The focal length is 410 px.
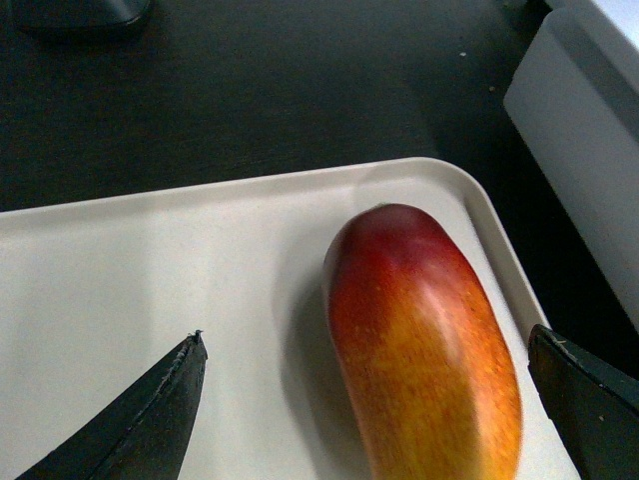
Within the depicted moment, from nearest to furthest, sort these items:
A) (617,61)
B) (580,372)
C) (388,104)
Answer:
(580,372) < (617,61) < (388,104)

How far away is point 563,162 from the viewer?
18.3 centimetres

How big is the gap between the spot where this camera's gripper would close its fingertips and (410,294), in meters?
0.03

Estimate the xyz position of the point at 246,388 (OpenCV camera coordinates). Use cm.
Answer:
(-3.5, 5.9, 16.8)

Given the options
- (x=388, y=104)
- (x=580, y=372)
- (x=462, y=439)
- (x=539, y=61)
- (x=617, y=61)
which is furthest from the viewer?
(x=388, y=104)

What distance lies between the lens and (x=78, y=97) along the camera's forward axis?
25.9cm

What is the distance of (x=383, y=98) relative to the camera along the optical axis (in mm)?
262

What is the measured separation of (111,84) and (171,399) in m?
0.26

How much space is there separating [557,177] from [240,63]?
8.45 inches

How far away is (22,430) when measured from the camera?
16.1 centimetres

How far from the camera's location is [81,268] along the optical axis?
0.638ft

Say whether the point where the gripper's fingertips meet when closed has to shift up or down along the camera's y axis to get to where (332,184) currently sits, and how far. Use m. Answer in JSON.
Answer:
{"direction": "up", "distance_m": 0.057}

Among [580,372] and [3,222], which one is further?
[3,222]

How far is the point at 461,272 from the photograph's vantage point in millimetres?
136

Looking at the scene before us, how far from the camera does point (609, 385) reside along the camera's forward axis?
0.07 meters

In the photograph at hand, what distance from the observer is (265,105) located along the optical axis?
0.845ft

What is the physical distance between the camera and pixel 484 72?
0.28 metres

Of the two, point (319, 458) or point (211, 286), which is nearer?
point (319, 458)

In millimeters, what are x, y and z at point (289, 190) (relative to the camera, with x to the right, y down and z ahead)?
(-21, -31, 216)

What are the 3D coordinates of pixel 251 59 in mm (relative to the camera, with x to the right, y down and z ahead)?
(-55, -133, 281)

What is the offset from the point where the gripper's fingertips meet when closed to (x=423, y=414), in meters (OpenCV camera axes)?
(0.018, 0.025, 0.014)

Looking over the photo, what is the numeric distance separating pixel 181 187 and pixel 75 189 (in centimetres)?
5.8

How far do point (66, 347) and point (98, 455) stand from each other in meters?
0.14

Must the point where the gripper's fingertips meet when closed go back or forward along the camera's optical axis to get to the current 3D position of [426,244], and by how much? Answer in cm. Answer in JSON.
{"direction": "forward", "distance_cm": 3.8}

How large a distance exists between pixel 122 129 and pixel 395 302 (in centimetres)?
21.1

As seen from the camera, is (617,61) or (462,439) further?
(617,61)

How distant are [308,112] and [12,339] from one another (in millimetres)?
196
